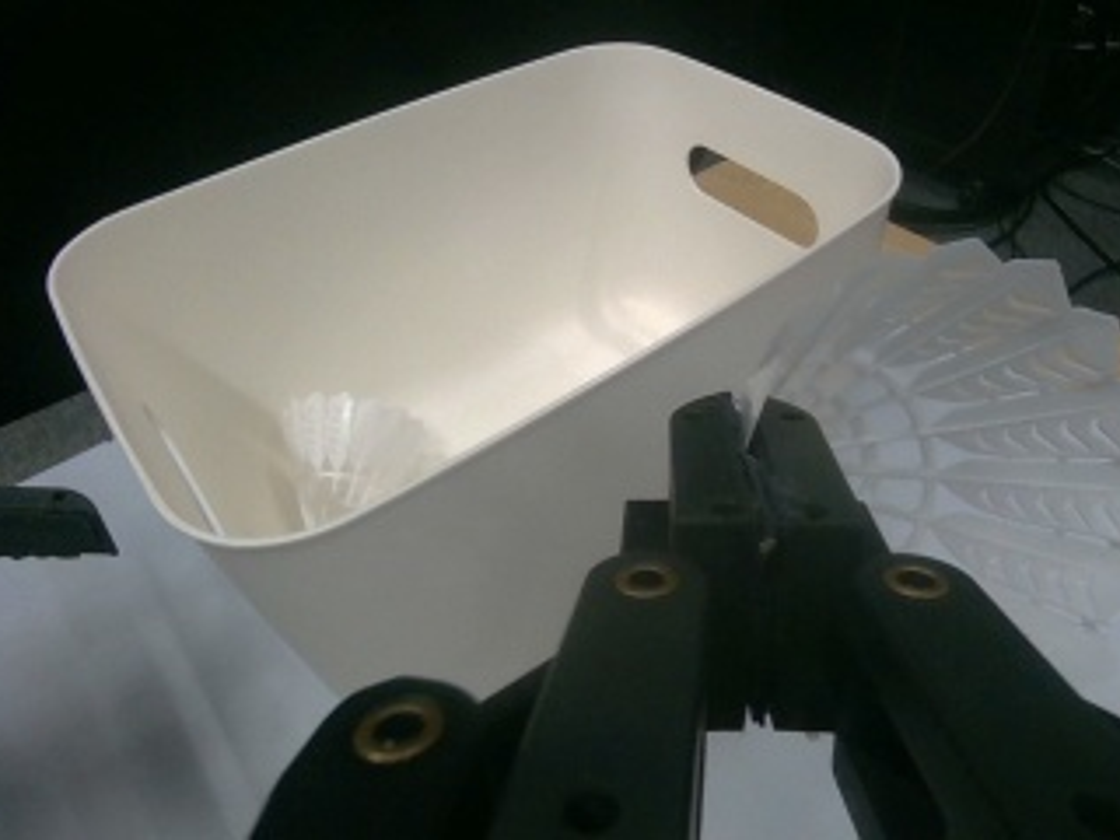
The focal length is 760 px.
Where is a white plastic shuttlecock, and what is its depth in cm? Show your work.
Position in the image: (358, 446)
Edge pixels: (297, 465), (429, 432)
Apparent span = sqrt((429 - 297)**2 + (465 - 432)**2) = 136 px
Actual span ~ 5.7 cm
Distance = focal length * actual span / apparent span = 760 * 5.7 / 136 = 31.9 cm
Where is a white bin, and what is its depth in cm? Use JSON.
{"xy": [474, 264], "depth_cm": 37.6}
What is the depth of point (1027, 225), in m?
1.583
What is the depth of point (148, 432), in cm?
22.3
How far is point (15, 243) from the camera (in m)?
1.016
